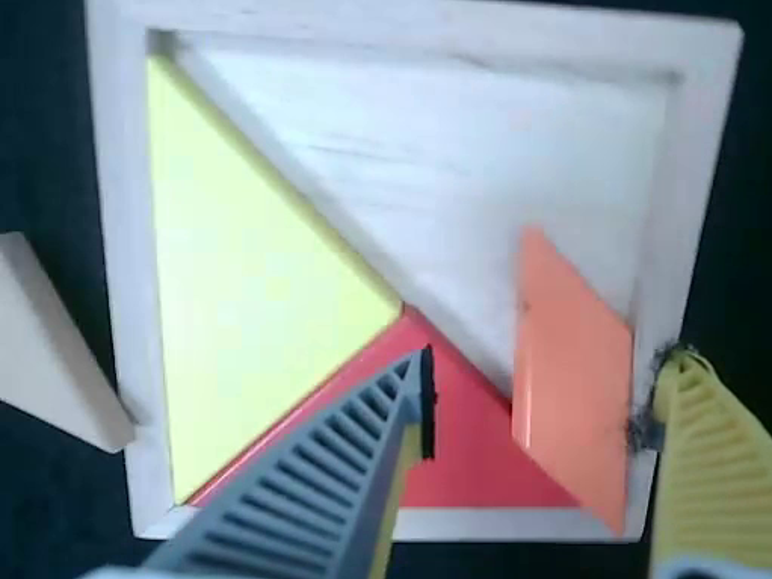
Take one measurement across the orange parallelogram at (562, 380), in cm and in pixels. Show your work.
True size ~ 2.6 cm
Endpoints: (514, 378), (632, 383)
Size in the image = sqrt((632 - 514)**2 + (383 - 378)**2) = 118 px
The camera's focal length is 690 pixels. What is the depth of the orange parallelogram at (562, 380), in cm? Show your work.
Distance from the camera = focal length * true size / size in the image = 690 * 2.6 / 118 = 15.2 cm
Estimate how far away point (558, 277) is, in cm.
14.3
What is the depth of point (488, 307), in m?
0.146
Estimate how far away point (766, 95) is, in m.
0.136
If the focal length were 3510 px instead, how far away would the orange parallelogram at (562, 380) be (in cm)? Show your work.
Distance from the camera = focal length * true size / size in the image = 3510 * 2.6 / 118 = 77.3 cm
